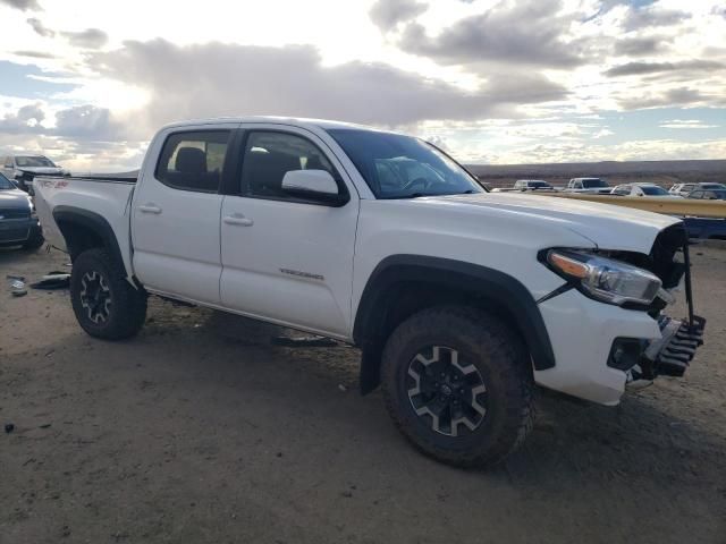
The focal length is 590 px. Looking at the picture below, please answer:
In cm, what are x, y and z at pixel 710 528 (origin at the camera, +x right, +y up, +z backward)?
(169, -125, -286)

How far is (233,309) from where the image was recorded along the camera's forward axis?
172 inches

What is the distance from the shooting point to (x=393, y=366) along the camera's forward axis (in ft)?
11.5

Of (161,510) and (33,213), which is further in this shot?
(33,213)

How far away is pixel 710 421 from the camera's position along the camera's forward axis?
13.3ft

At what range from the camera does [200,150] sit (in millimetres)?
4617

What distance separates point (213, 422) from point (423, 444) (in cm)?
141

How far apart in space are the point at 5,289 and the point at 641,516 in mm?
7748

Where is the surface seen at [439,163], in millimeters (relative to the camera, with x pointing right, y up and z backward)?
(597, 845, -4609)

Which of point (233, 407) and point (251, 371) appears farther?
point (251, 371)

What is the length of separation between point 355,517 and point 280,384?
1.84 m

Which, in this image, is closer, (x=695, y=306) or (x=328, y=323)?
(x=328, y=323)

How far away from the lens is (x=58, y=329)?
19.2 feet

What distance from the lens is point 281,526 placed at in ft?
9.18

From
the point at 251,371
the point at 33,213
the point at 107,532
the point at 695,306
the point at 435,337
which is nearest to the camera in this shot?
the point at 107,532

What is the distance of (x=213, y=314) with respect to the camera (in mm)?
6508

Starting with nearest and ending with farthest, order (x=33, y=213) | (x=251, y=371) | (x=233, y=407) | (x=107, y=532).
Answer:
(x=107, y=532)
(x=233, y=407)
(x=251, y=371)
(x=33, y=213)

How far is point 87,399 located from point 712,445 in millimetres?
4174

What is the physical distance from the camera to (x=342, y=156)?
383cm

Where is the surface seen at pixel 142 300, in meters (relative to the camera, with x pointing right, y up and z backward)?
(-1.98, -0.26, -5.31)

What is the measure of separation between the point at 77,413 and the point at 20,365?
1.28 meters

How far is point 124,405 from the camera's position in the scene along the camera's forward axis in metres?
4.11

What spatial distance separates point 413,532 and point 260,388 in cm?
203
